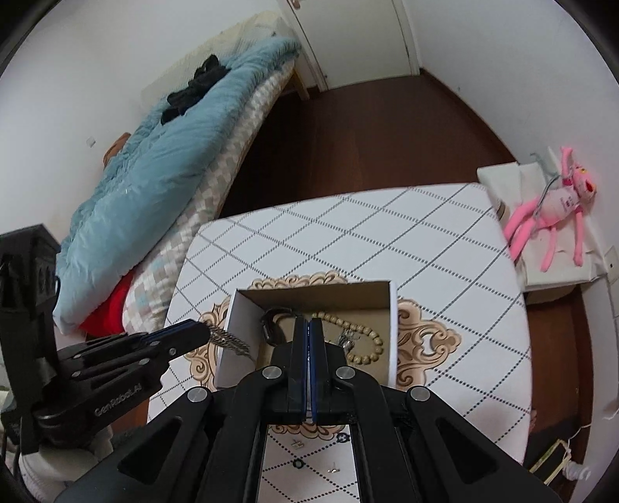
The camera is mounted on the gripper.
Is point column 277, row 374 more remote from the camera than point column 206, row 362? no
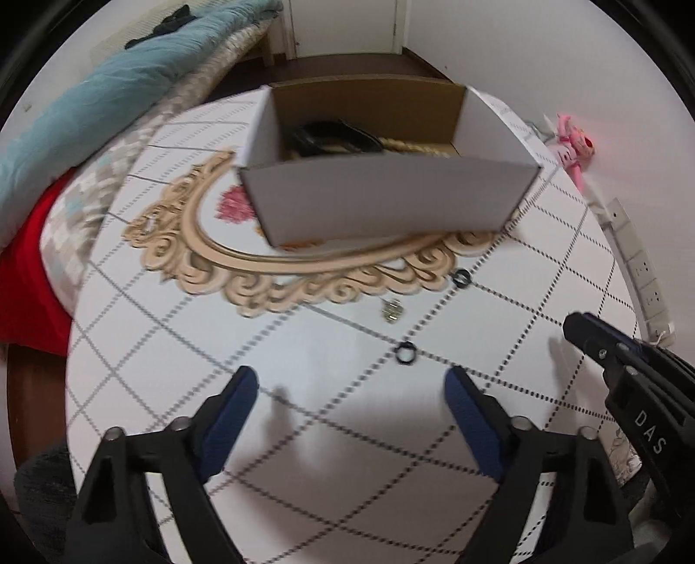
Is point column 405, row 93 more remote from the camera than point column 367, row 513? yes
